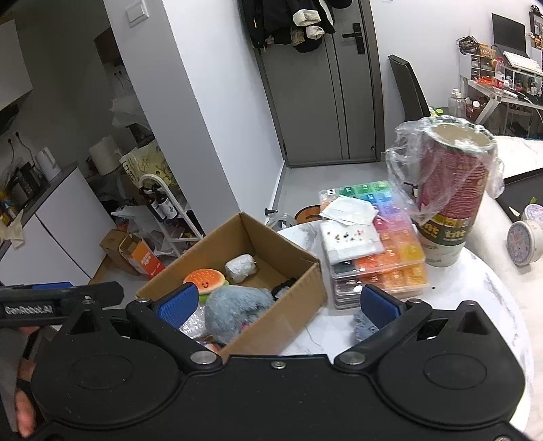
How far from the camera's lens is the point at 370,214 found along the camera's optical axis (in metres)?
0.36

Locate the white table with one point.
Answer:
[475,299]

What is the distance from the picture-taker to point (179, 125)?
87.1 centimetres

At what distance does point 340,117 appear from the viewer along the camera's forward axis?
1.66 meters

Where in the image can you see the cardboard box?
(279, 240)

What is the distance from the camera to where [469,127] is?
9.58 inches

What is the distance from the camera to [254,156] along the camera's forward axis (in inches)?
53.83

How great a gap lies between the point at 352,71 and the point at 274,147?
2.552ft

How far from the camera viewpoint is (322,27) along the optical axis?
109.0cm

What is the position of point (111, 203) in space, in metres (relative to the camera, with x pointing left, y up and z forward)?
(1.343, 0.171, 1.710)

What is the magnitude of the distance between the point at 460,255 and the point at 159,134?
1058 mm

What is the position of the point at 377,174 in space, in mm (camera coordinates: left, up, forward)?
(-717, 357, 1707)

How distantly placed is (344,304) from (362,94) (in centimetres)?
161.7

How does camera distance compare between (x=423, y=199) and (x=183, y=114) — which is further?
(x=183, y=114)

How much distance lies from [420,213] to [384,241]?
0.07m

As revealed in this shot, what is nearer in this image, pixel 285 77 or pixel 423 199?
pixel 423 199

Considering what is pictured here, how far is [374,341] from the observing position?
2.51 inches

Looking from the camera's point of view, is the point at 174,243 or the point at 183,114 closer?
the point at 183,114

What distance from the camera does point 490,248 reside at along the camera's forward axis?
0.58m
